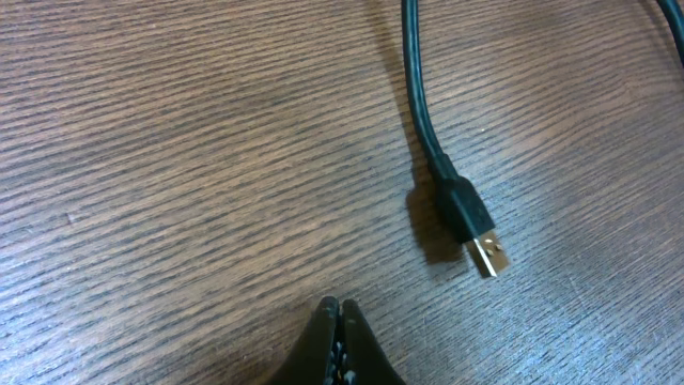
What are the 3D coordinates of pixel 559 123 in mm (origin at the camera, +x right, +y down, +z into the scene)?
(89, -29, 140)

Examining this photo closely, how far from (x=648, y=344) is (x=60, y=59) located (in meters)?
0.22

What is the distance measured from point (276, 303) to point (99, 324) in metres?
0.04

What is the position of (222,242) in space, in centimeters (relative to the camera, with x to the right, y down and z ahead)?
(-3.3, 1.3, 9.5)

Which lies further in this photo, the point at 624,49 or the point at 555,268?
the point at 624,49

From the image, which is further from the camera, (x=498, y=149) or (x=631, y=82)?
(x=631, y=82)

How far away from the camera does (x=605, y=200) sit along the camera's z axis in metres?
0.14

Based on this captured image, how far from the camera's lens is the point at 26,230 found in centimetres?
8.2

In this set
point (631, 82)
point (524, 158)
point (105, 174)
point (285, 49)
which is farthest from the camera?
point (631, 82)

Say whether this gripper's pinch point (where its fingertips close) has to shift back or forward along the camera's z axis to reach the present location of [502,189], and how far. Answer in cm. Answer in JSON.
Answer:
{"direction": "forward", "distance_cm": 3.1}

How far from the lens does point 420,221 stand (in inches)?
4.48

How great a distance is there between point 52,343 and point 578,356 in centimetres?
16.0

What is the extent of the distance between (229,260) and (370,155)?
0.05 meters

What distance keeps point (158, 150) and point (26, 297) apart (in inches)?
1.79

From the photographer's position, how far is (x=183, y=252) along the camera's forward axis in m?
0.09

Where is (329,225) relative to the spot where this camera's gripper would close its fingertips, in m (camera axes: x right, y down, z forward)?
(-0.003, -0.024, 0.009)

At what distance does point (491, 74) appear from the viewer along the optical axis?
134 millimetres

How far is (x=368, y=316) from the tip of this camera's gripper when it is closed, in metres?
0.01

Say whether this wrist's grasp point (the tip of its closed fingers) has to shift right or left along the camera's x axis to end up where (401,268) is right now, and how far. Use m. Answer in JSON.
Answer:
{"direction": "right", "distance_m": 0.019}

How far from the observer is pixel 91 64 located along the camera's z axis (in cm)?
9.3

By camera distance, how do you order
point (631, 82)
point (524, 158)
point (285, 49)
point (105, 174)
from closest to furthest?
point (105, 174)
point (285, 49)
point (524, 158)
point (631, 82)

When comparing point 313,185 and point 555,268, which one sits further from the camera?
point 555,268

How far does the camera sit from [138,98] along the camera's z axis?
3.74 inches

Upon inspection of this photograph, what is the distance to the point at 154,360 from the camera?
85mm

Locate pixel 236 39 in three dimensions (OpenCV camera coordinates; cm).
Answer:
(-3.3, -4.8, 10.7)

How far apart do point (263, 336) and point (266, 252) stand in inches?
0.88

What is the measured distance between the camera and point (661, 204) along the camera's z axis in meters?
0.15
